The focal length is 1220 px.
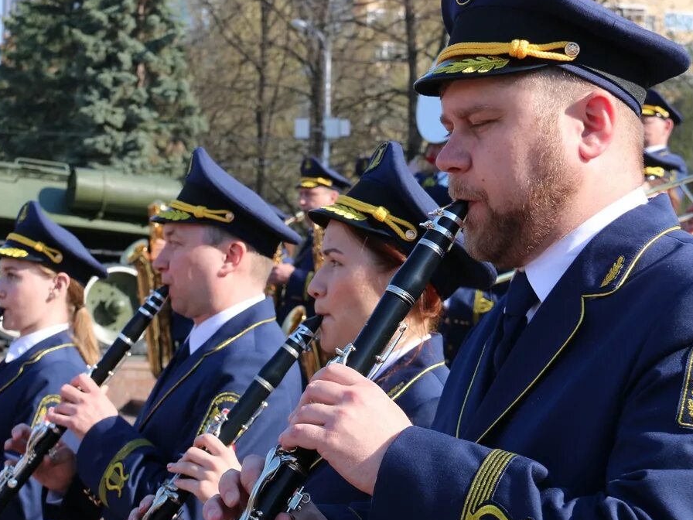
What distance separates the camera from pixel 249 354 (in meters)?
4.03

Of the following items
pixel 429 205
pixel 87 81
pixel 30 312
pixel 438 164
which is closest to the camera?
pixel 438 164

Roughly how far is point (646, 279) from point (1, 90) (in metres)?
28.7

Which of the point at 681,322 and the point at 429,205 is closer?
the point at 681,322

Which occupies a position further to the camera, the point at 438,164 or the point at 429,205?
the point at 429,205

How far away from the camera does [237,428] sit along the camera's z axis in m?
3.44

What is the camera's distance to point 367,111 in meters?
26.5

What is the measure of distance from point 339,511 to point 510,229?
803 millimetres

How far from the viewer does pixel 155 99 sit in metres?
26.0

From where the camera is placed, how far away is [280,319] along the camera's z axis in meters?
10.5

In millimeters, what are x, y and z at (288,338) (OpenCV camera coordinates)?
(-173, 233, 3599)

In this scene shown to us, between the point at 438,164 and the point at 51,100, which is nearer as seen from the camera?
the point at 438,164

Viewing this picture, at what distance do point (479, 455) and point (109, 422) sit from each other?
2194mm

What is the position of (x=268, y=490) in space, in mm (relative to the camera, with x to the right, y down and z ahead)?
(-150, 447, 2343)

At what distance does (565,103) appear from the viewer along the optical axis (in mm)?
2166

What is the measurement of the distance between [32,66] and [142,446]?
82.0ft

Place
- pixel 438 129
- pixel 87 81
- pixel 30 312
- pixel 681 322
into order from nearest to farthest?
pixel 681 322, pixel 30 312, pixel 438 129, pixel 87 81

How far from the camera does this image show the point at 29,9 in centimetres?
2763

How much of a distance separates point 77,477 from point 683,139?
1206 inches

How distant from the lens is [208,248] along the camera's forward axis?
4.32 meters

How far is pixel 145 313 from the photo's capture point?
460 cm

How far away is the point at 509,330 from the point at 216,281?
7.03 feet

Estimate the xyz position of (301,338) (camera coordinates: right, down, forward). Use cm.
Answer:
(-13, 23, 358)
